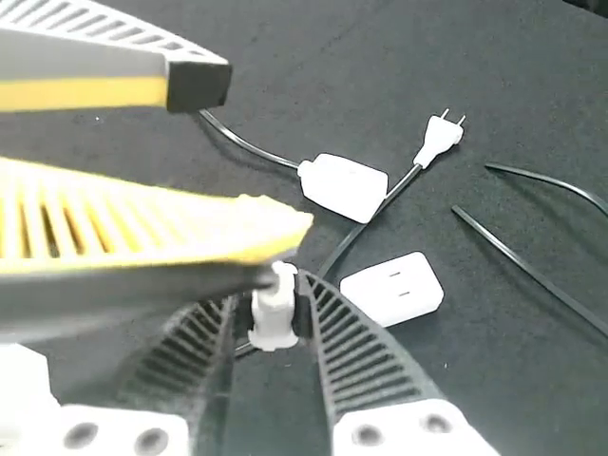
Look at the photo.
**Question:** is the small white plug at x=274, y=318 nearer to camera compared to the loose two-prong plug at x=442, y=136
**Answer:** yep

